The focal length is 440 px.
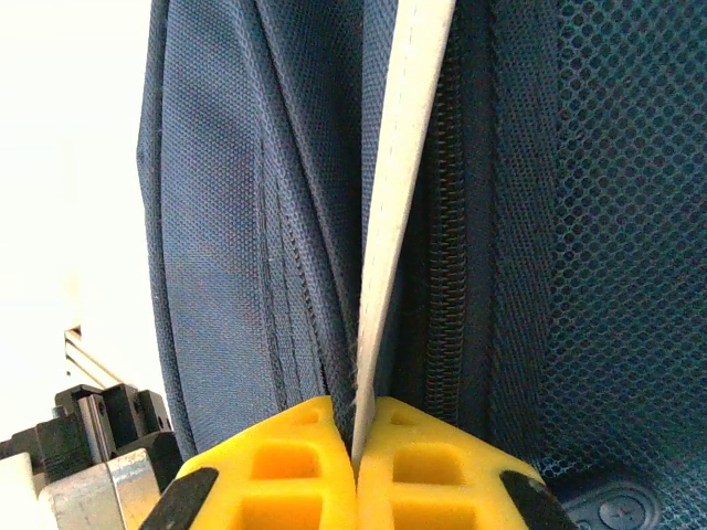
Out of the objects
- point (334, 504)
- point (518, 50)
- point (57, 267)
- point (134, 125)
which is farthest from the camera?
point (57, 267)

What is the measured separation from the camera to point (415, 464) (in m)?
0.07

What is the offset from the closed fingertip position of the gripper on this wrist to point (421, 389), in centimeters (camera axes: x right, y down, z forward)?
(1.4, -0.6, 0.1)

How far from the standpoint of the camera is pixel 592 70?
7.9 cm

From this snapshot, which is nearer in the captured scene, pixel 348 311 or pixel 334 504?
pixel 334 504

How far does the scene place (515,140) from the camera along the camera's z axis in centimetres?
8.5

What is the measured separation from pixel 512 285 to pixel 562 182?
0.02 m

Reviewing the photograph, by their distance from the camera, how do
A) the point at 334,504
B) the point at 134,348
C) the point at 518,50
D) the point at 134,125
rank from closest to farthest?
the point at 334,504, the point at 518,50, the point at 134,125, the point at 134,348

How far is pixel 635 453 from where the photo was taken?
0.09 meters

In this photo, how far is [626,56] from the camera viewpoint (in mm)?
78

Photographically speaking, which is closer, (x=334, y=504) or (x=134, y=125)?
(x=334, y=504)

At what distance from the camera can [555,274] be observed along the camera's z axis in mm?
90

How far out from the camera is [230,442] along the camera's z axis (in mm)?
71

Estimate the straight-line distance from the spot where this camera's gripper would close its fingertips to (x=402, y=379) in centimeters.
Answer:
1.3

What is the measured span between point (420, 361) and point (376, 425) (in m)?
0.02

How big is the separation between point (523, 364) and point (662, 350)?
0.091 feet

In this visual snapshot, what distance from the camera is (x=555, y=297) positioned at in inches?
3.60

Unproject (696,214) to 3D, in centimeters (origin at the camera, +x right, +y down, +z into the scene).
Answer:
(6.5, -1.0, 8.1)

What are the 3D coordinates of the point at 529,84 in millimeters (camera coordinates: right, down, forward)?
(34, -34, 82)

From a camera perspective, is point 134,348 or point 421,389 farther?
point 134,348

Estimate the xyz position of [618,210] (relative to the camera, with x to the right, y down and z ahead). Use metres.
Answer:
(0.053, -0.011, 0.085)

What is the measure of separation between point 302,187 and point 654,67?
6.8 centimetres

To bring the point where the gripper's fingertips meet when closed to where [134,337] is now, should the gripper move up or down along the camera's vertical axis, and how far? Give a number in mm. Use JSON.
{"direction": "down", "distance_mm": 59}

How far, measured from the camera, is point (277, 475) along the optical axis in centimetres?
7.1

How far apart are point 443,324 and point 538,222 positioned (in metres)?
0.03

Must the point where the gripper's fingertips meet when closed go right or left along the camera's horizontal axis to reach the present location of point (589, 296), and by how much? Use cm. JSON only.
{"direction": "right", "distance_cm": 4.8}
